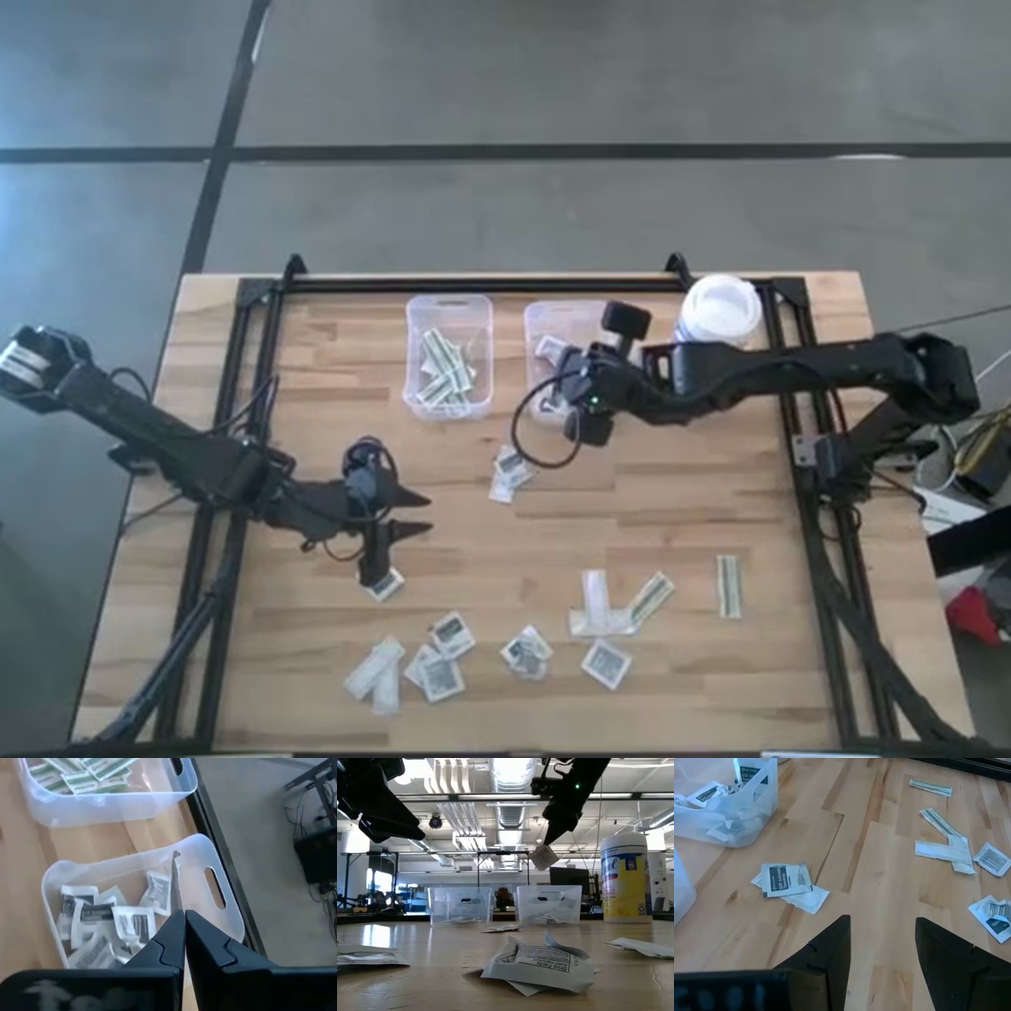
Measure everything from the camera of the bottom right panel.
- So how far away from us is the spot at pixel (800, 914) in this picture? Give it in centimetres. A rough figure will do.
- ~26 centimetres
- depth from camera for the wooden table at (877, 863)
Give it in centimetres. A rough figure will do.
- ~32 centimetres
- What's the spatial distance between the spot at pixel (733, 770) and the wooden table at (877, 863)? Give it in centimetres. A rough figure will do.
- ~33 centimetres
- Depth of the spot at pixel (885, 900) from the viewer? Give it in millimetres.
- ~282 millimetres
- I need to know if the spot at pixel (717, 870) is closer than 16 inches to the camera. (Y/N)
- Y
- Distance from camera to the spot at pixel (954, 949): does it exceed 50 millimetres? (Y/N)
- Y
